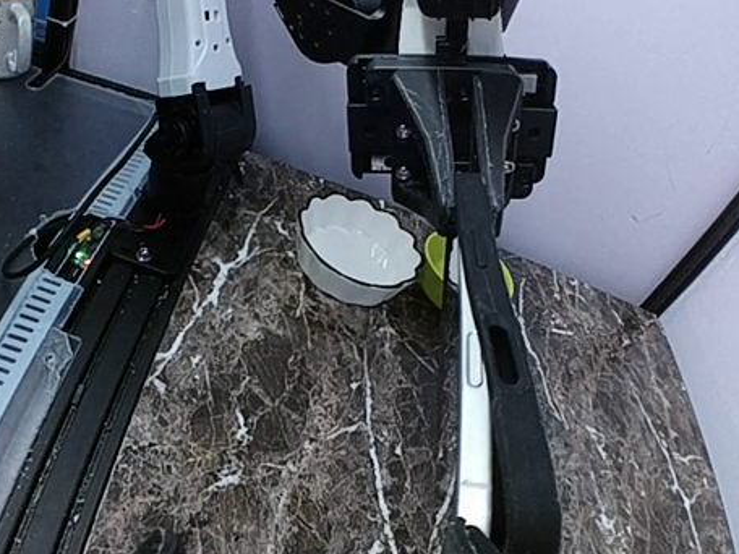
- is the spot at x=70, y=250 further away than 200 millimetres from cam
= yes
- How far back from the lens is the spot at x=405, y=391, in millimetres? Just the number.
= 511
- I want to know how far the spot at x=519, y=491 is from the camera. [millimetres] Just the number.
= 107
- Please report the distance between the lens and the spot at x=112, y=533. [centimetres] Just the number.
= 31.1
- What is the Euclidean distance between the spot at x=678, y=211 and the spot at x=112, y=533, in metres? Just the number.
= 0.853
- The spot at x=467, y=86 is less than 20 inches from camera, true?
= yes
